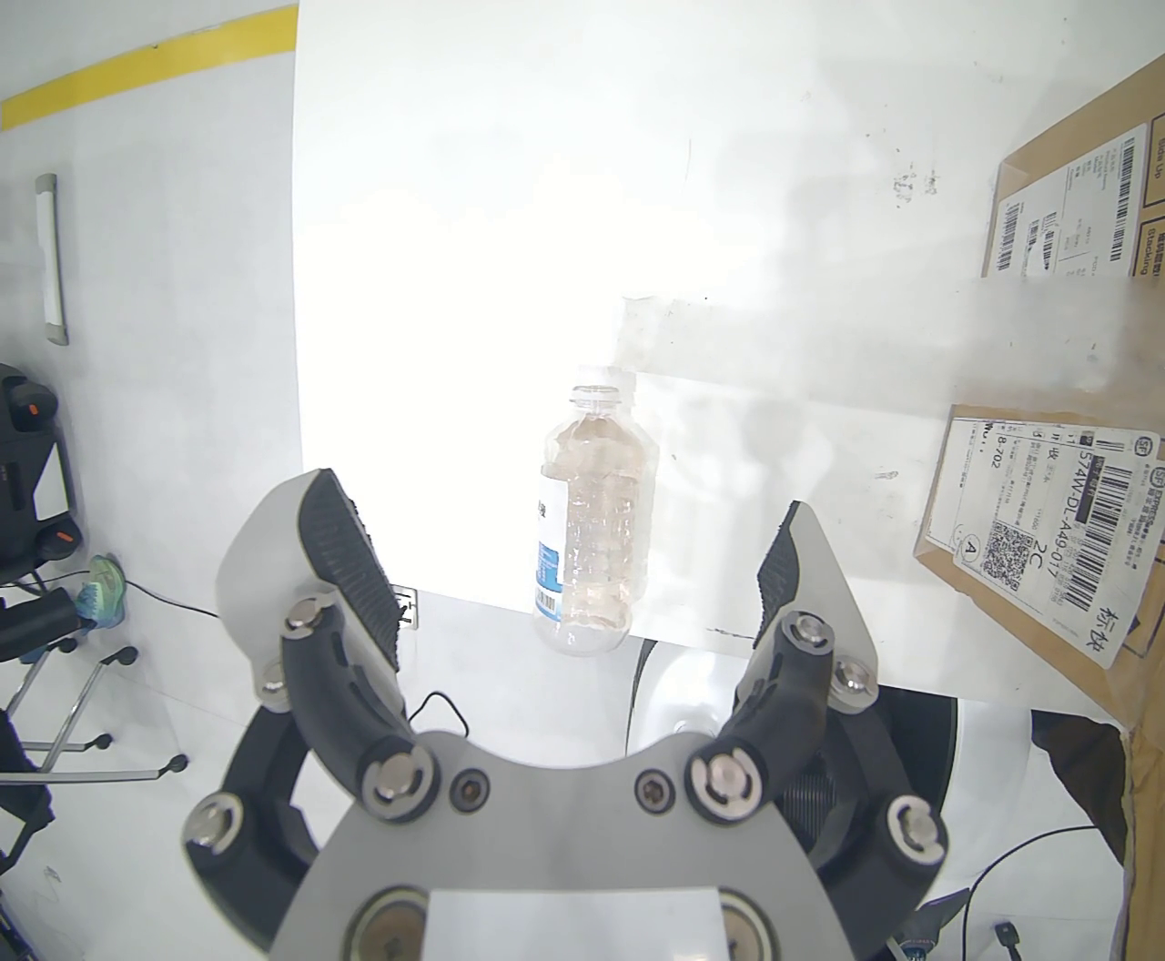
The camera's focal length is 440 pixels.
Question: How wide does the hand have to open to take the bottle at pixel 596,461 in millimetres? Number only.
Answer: 55

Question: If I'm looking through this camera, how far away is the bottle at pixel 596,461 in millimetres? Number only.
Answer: 227

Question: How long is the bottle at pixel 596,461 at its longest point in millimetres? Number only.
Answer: 181

